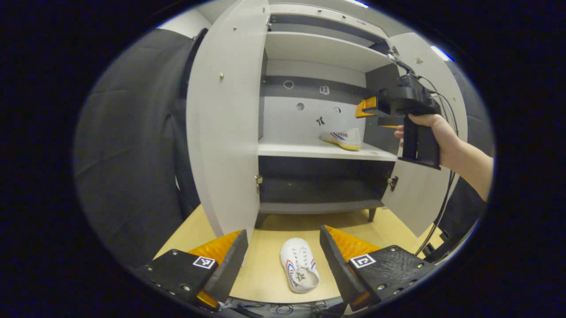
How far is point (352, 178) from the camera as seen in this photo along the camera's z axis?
0.63 metres

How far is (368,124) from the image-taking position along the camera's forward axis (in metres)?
0.58

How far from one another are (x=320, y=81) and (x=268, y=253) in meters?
0.77

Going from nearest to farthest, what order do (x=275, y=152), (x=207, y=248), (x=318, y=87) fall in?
(x=207, y=248) < (x=275, y=152) < (x=318, y=87)

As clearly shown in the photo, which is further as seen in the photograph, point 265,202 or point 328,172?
point 328,172

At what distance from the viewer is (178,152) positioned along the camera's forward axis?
60.9cm

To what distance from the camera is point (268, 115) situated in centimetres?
58.9

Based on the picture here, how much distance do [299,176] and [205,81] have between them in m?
0.61

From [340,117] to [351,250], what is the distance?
0.63m

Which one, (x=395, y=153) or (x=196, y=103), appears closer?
(x=196, y=103)

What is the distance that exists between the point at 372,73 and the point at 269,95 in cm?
53.0

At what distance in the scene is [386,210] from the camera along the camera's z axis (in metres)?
0.49

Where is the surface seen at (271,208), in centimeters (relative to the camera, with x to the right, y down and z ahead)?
(-3.4, 17.0, 41.6)

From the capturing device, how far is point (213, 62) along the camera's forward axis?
0.321 ft

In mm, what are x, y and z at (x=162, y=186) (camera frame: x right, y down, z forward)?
(-709, 177, 599)

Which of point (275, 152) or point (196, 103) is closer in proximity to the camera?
point (196, 103)

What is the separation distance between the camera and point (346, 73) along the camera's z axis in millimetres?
510

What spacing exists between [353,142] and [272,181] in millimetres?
380

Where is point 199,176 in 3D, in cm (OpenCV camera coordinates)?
(-8.2, 1.9, 12.2)

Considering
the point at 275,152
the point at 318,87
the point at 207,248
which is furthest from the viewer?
the point at 318,87

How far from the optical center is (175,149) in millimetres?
605

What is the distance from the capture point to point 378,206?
15.62 inches
